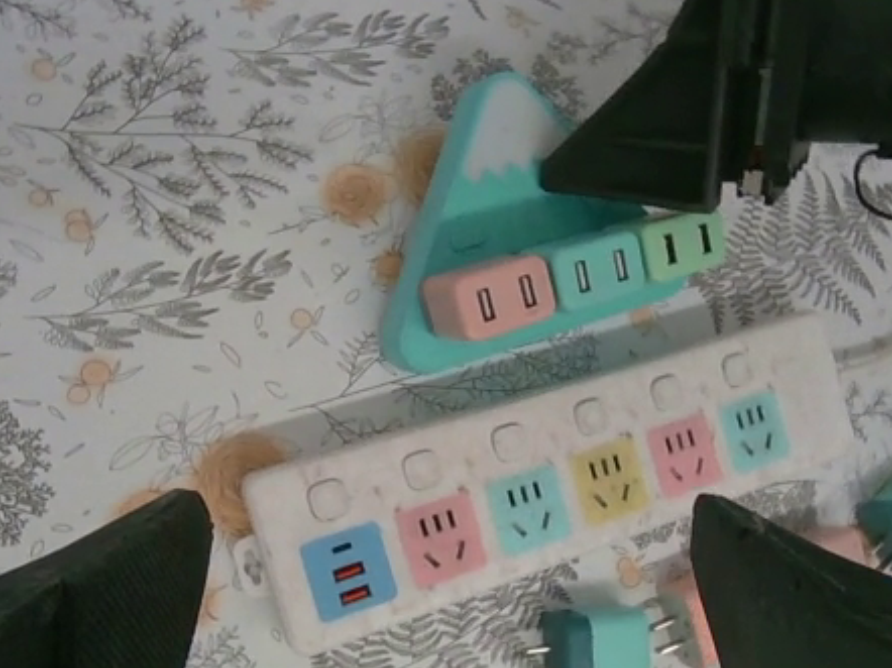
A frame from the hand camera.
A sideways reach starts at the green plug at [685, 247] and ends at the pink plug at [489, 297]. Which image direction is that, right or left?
Left
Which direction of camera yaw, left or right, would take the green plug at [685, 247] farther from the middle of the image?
Left
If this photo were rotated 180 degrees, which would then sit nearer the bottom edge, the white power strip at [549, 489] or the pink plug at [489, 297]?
The pink plug
